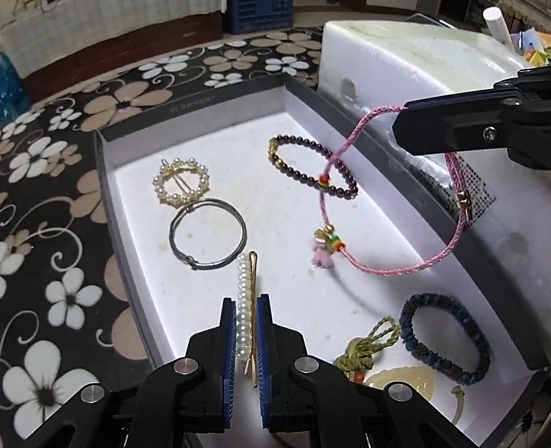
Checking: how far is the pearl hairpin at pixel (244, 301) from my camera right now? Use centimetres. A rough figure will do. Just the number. 14
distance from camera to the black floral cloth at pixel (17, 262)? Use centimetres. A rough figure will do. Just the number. 16
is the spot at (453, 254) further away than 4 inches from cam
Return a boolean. True
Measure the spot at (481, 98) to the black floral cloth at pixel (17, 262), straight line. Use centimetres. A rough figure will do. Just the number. 28
